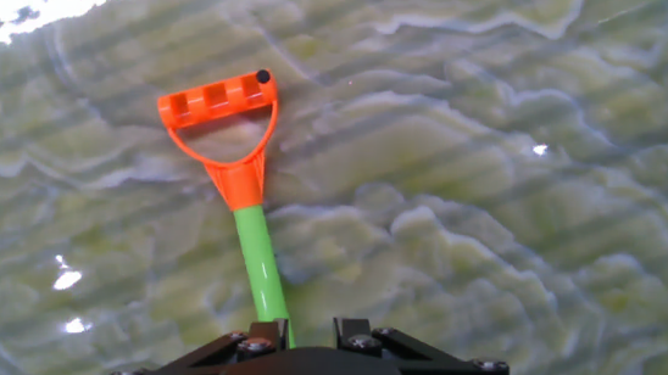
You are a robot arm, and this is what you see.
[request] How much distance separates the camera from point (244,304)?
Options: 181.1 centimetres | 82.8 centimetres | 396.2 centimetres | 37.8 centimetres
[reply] 37.8 centimetres
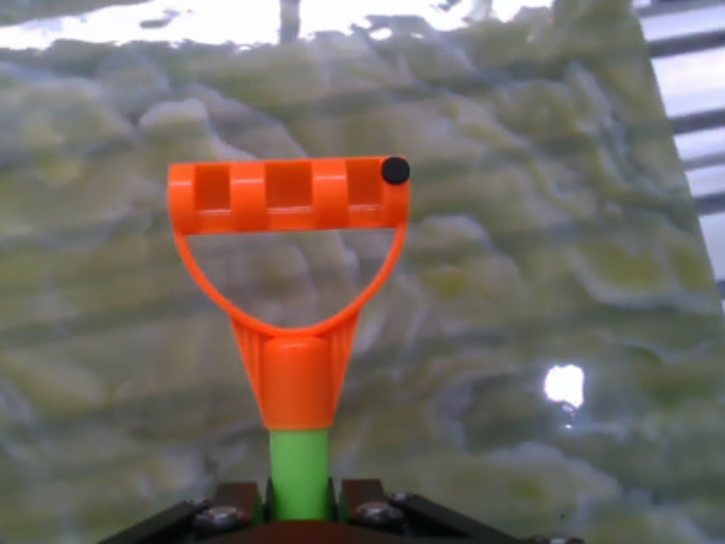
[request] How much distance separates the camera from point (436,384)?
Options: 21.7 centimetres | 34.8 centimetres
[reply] 34.8 centimetres
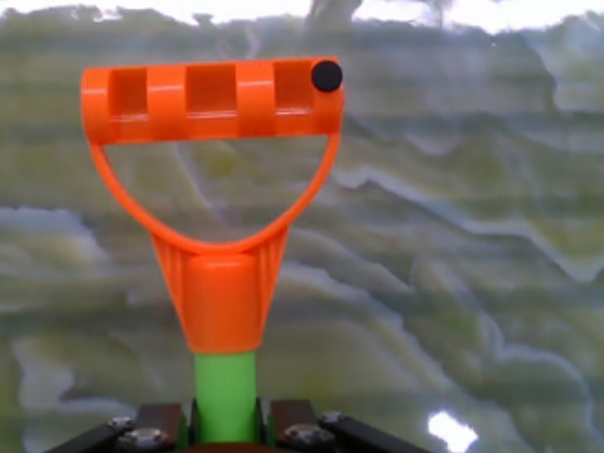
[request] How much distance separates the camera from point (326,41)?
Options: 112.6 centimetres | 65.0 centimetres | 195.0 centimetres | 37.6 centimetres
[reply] 37.6 centimetres
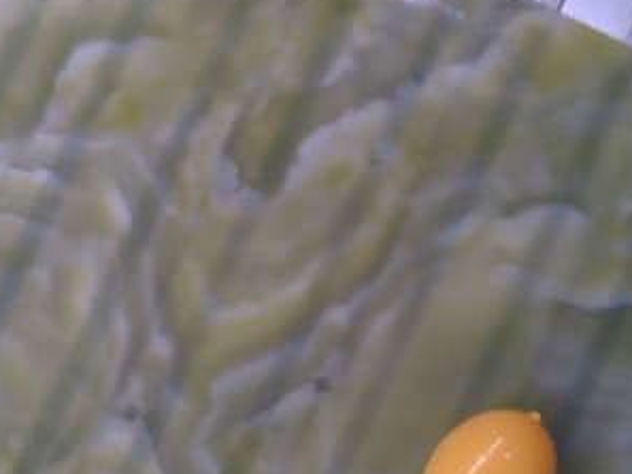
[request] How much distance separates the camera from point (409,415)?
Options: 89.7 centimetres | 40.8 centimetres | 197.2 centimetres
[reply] 40.8 centimetres
